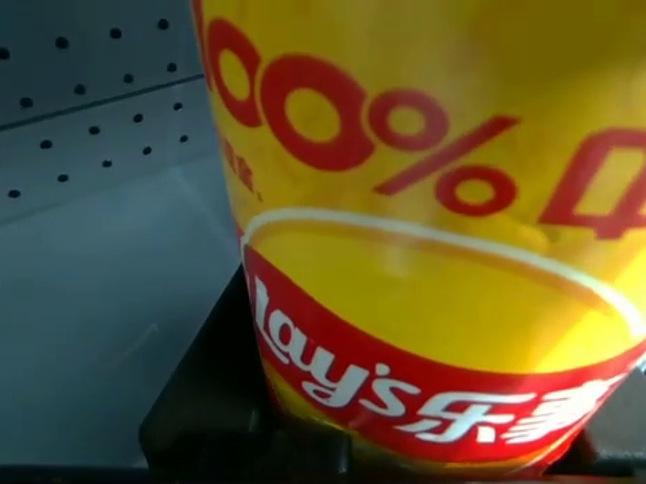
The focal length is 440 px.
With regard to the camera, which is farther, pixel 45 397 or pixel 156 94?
pixel 156 94

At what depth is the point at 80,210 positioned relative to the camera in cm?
23.9

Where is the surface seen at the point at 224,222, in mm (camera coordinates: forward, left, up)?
(246, 54, 11)

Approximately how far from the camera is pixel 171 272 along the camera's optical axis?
0.22 metres

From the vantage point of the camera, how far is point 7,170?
0.779 ft

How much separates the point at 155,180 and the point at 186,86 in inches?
2.31

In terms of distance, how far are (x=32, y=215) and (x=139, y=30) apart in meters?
0.11

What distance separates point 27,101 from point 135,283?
0.344ft

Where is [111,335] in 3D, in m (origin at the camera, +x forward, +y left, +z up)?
(0.201, 0.094, -0.042)

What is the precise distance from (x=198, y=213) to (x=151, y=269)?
42 mm

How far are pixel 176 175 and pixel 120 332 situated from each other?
0.327 ft

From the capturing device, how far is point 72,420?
179 millimetres

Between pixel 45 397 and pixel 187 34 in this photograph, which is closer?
pixel 45 397

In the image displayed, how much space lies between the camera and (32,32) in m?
0.21

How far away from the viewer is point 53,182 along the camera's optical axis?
24.9 cm

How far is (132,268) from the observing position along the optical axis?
0.22 meters

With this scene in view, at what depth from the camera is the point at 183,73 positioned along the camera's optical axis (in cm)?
25.7

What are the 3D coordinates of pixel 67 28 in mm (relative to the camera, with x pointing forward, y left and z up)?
(213, 118, 99)

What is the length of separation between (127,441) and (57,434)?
1.02 inches

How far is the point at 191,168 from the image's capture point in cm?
26.6
